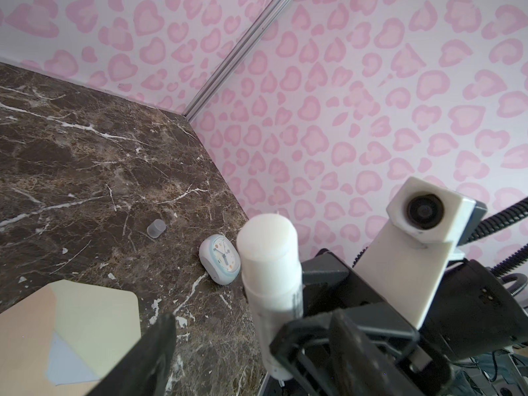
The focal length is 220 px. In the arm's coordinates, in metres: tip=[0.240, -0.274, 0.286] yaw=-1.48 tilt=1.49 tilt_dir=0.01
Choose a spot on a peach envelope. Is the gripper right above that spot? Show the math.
Peach envelope: at (4, 343)
Where the gripper would land: (249, 325)
Error right in the picture ~ -0.066 m
Error up in the picture ~ 0.059 m (measured parallel to the ground, though from here the point appears below the landing spot)
Picture right, in the arm's axes = (cos(yaw), sin(yaw)) = (cos(-1.48), sin(-1.48)) = (0.091, -0.996)
Picture up, in the arm's axes = (-sin(yaw), cos(yaw)) = (0.996, 0.091)
Move = error right * picture right + error up * picture up = -0.066 * (0.091, -0.996) + 0.059 * (0.996, 0.091) = (0.053, 0.071) m
Target = tip + move = (0.240, -0.274) + (0.053, 0.071) = (0.293, -0.203) m
Distance to move = sqrt(0.053**2 + 0.071**2) = 0.089 m
Lined up (within 0.02 m)? 0.089 >= 0.02, so no
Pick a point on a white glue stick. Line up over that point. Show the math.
White glue stick: at (268, 260)
Where the gripper would land: (249, 325)
Error right in the picture ~ -0.019 m (measured parallel to the ground, though from here the point appears right of the landing spot)
Error up in the picture ~ 0.004 m
Picture right, in the arm's axes = (cos(yaw), sin(yaw)) = (cos(-1.48), sin(-1.48)) = (0.091, -0.996)
Picture up, in the arm's axes = (-sin(yaw), cos(yaw)) = (0.996, 0.091)
Move = error right * picture right + error up * picture up = -0.019 * (0.091, -0.996) + 0.004 * (0.996, 0.091) = (0.002, 0.019) m
Target = tip + move = (0.240, -0.274) + (0.002, 0.019) = (0.242, -0.255) m
Distance to move = sqrt(0.002**2 + 0.019**2) = 0.019 m
Lined up to begin with (within 0.02 m)? 0.019 < 0.02, so yes
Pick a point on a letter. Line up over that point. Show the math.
Letter: at (68, 364)
Where the gripper would land: (249, 325)
Error right in the picture ~ -0.005 m
Error up in the picture ~ 0.061 m (measured parallel to the ground, though from here the point appears below the landing spot)
Picture right, in the arm's axes = (cos(yaw), sin(yaw)) = (cos(-1.48), sin(-1.48)) = (0.091, -0.996)
Picture up, in the arm's axes = (-sin(yaw), cos(yaw)) = (0.996, 0.091)
Move = error right * picture right + error up * picture up = -0.005 * (0.091, -0.996) + 0.061 * (0.996, 0.091) = (0.060, 0.011) m
Target = tip + move = (0.240, -0.274) + (0.060, 0.011) = (0.300, -0.263) m
Distance to move = sqrt(0.060**2 + 0.011**2) = 0.061 m
Lined up to begin with (within 0.02 m)? 0.061 >= 0.02, so no
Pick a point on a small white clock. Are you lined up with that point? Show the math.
Small white clock: at (220, 259)
Where the gripper would land: (249, 325)
Error right in the picture ~ 0.151 m (measured parallel to the ground, though from here the point appears left of the landing spot)
Error up in the picture ~ 0.275 m
Picture right, in the arm's axes = (cos(yaw), sin(yaw)) = (cos(-1.48), sin(-1.48)) = (0.091, -0.996)
Picture up, in the arm's axes = (-sin(yaw), cos(yaw)) = (0.996, 0.091)
Move = error right * picture right + error up * picture up = 0.151 * (0.091, -0.996) + 0.275 * (0.996, 0.091) = (0.288, -0.125) m
Target = tip + move = (0.240, -0.274) + (0.288, -0.125) = (0.528, -0.399) m
Distance to move = sqrt(0.288**2 + (-0.125)**2) = 0.314 m
Lined up (within 0.02 m)? 0.314 >= 0.02, so no
